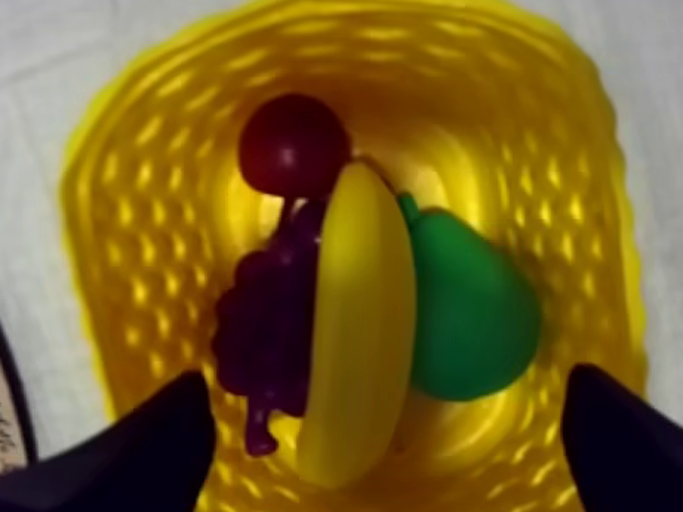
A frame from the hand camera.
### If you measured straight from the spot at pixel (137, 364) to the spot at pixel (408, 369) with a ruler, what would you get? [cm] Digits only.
9.8

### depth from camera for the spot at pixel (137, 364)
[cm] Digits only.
19.2

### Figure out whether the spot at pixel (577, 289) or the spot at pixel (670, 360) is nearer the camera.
spot at pixel (577, 289)

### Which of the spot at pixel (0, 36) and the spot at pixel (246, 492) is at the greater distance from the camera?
spot at pixel (0, 36)

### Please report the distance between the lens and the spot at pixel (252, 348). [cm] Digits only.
23.1

